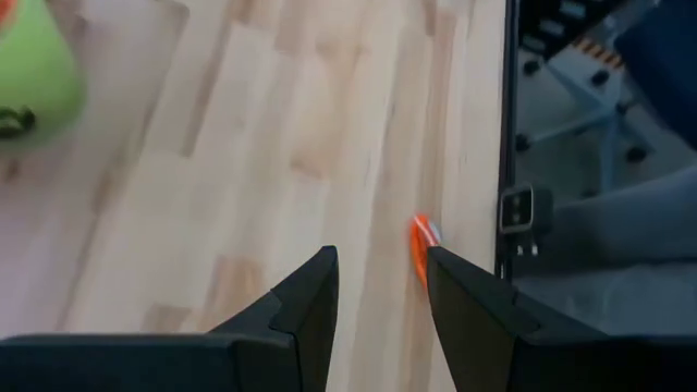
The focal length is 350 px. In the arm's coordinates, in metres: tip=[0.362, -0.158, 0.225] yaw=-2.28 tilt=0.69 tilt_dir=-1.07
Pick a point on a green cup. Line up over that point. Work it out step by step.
Green cup: at (41, 86)
Going straight down, the gripper lands at: (294, 290)
Gap right in the picture: about -0.192 m
Gap up in the picture: about 0.135 m
Picture right, in the arm's axes = (cos(yaw), sin(yaw)) = (cos(-2.28), sin(-2.28)) = (-0.651, -0.759)
Picture up, in the arm's axes = (-sin(yaw), cos(yaw)) = (0.759, -0.651)
Move = gap right * picture right + gap up * picture up = -0.192 * (-0.651, -0.759) + 0.135 * (0.759, -0.651) = (0.227, 0.058) m
New position = tip + move = (0.362, -0.158) + (0.227, 0.058) = (0.589, -0.100) m
Length of the move = sqrt(0.227^2 + 0.058^2) = 0.234 m
Already lined up (within 0.02 m)? 0.234 >= 0.02, so no
